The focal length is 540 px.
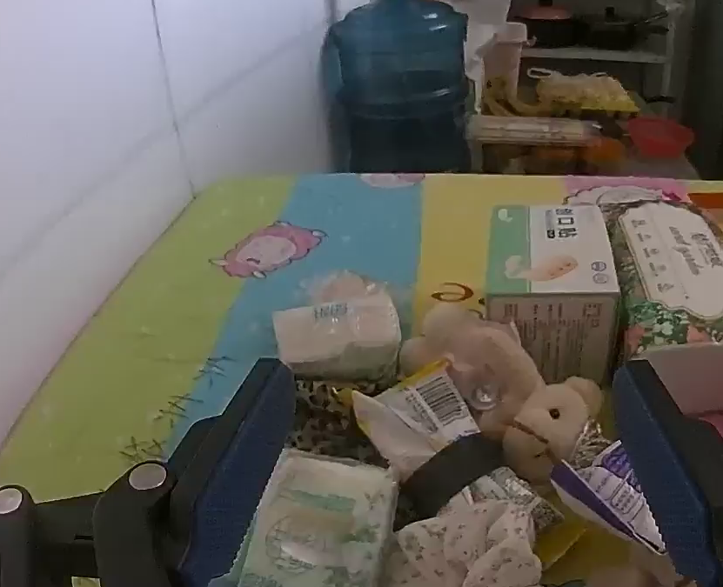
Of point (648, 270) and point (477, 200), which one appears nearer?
point (648, 270)

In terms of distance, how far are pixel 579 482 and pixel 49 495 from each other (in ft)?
0.907

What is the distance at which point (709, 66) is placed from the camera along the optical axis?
64.04 inches

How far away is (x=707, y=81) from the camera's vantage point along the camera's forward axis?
65.49 inches

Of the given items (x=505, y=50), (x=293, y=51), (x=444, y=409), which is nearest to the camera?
(x=444, y=409)

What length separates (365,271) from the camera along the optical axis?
39.2 cm

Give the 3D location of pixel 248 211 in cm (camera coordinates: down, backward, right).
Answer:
(-7.3, -49.0, -10.6)

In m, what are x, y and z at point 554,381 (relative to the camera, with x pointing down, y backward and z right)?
(0.049, -0.274, 0.102)

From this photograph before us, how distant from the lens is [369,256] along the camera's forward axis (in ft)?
1.338

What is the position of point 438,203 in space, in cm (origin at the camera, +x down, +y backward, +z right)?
(-7.8, -46.0, 6.7)

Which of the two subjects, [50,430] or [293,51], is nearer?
[50,430]

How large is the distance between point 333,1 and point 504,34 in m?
0.607

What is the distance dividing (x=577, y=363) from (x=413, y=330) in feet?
0.348

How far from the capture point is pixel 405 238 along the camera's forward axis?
0.419m

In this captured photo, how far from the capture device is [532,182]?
0.475 m

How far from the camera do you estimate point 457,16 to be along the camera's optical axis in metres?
0.931

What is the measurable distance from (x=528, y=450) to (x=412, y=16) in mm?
917

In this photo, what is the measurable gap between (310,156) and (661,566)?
0.861 meters

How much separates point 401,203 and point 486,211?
0.076m

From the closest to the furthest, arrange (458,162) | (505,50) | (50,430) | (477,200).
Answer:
(50,430)
(477,200)
(458,162)
(505,50)

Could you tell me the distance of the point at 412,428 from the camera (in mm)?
222

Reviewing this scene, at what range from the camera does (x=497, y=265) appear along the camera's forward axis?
267 mm

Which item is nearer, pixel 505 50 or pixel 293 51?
pixel 293 51
